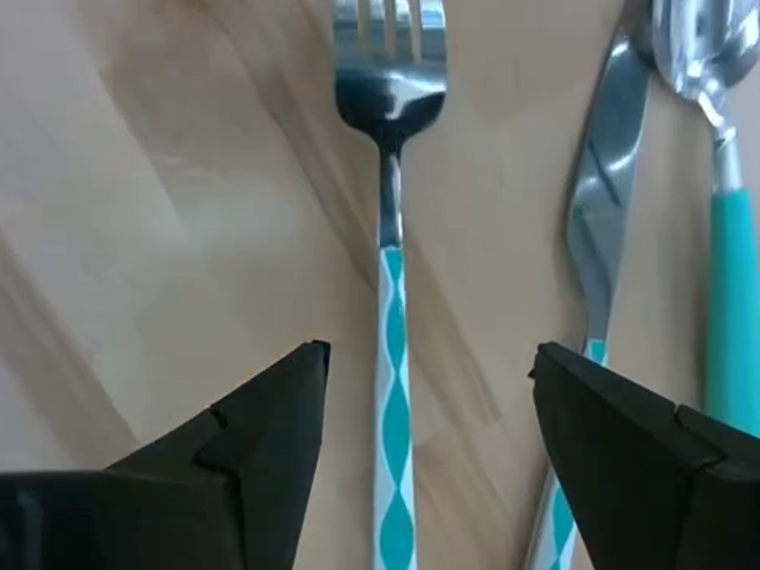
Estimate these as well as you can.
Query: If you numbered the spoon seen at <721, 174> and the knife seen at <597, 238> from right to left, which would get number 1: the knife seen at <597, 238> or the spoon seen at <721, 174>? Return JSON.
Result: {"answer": "the spoon"}
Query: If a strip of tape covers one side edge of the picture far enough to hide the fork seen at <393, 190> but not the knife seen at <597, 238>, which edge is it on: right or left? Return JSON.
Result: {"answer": "left"}
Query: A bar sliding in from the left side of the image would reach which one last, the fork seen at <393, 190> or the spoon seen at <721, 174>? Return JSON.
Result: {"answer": "the spoon"}
